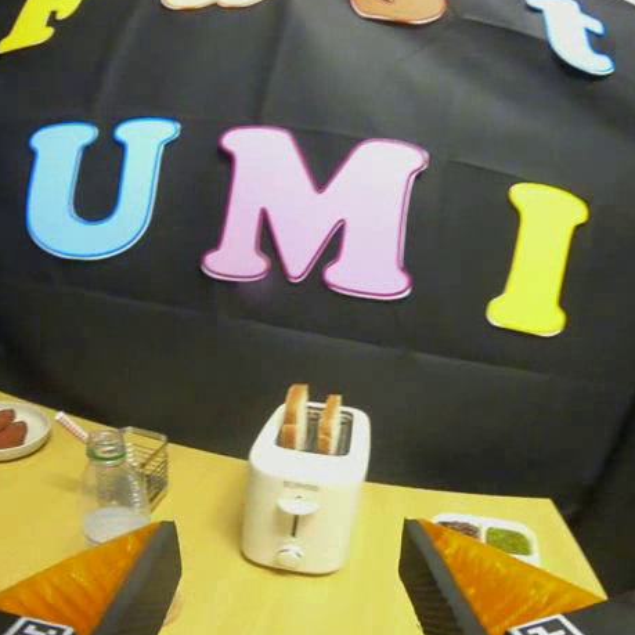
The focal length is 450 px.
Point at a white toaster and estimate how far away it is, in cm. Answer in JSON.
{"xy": [305, 487], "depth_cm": 42.0}
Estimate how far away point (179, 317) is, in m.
0.792
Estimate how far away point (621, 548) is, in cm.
65.3
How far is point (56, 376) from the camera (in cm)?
86.3
